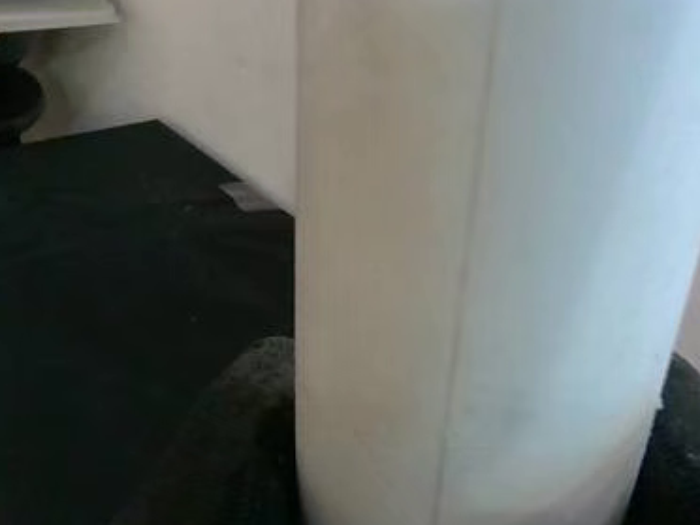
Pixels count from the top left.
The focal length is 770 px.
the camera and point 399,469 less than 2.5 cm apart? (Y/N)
N
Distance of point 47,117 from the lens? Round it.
85 cm
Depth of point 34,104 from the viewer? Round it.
77 cm
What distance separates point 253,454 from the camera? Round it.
7 cm
